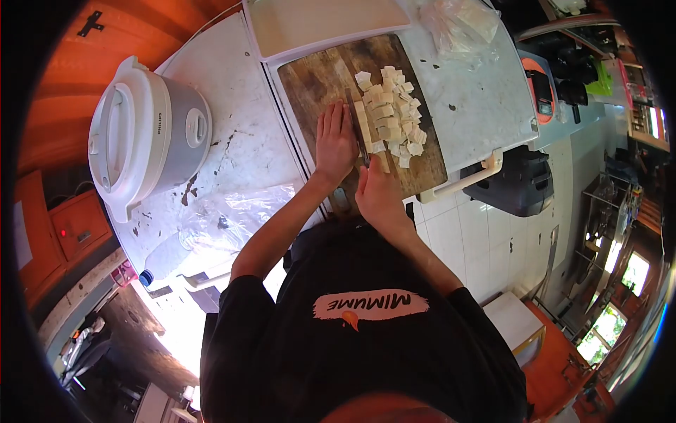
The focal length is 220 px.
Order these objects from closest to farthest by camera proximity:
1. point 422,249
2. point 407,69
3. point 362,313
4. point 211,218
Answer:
1. point 362,313
2. point 422,249
3. point 407,69
4. point 211,218

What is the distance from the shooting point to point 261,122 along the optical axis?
44.1cm

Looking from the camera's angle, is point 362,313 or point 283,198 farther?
point 283,198

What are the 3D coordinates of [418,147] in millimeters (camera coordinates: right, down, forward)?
(165, -150, 463)

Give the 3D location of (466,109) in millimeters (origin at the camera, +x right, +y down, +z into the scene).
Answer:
(318, -276, 466)

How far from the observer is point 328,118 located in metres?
0.391

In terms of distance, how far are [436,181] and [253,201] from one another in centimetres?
44.3

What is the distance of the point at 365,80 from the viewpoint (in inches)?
16.10

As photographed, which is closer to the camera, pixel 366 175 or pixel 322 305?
pixel 322 305

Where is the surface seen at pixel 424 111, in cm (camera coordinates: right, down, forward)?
(17.8, -23.2, 43.7)

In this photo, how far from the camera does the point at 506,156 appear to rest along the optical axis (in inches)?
33.65

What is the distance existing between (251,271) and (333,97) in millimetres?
382

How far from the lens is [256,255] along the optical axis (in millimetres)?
345

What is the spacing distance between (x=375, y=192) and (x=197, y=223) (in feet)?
1.531

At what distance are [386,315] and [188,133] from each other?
445 mm

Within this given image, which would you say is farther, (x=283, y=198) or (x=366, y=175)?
(x=283, y=198)

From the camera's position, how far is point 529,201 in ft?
2.652

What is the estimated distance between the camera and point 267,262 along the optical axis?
352 mm

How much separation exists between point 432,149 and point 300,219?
33.9cm

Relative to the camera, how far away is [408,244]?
1.055ft

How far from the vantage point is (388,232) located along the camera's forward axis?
1.055ft

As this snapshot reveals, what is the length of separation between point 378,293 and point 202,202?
1.576 feet

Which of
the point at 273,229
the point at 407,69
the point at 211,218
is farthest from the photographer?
the point at 211,218
